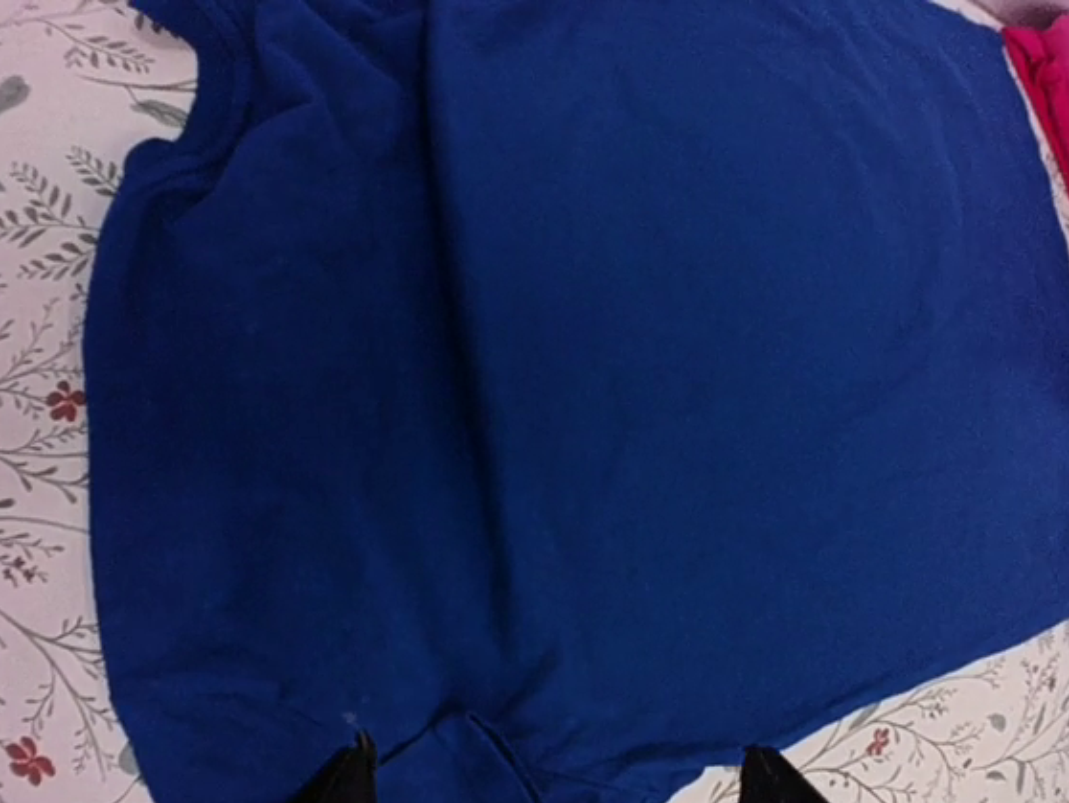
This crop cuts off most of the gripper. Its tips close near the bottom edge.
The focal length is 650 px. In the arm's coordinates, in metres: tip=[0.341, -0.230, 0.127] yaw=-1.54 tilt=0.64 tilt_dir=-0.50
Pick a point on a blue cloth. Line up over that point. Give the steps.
Blue cloth: pixel (592, 403)
Spot straight below the gripper: (429, 642)
Offset right in the image ≈ 0.059 m
Offset up in the image ≈ 0.082 m
Image right, in the arm's axes = (cos(yaw), sin(yaw)) = (cos(-1.54), sin(-1.54)) = (0.031, -1.000)
Image up, in the arm's axes = (-sin(yaw), cos(yaw)) = (1.000, 0.031)
Move = offset right × image right + offset up × image up = 0.059 × (0.031, -1.000) + 0.082 × (1.000, 0.031) = (0.084, -0.056) m
New position = tip + move = (0.341, -0.230) + (0.084, -0.056) = (0.425, -0.286) m
Distance to move = √(0.084² + (-0.056)²) = 0.101 m
Lined up already (within 0.02 m)? 0.101 ≥ 0.02, so no
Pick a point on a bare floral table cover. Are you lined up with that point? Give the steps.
Bare floral table cover: pixel (968, 775)
Spot straight below the gripper: (429, 642)
Offset right in the image ≈ 0.302 m
Offset up in the image ≈ -0.120 m
Image right, in the arm's axes = (cos(yaw), sin(yaw)) = (cos(-1.54), sin(-1.54)) = (0.031, -1.000)
Image up, in the arm's axes = (-sin(yaw), cos(yaw)) = (1.000, 0.031)
Move = offset right × image right + offset up × image up = 0.302 × (0.031, -1.000) + (-0.120) × (1.000, 0.031) = (-0.111, -0.306) m
New position = tip + move = (0.341, -0.230) + (-0.111, -0.306) = (0.230, -0.536) m
Distance to move = √((-0.111)² + (-0.306)²) = 0.326 m
Lined up (within 0.02 m)? 0.326 ≥ 0.02, so no
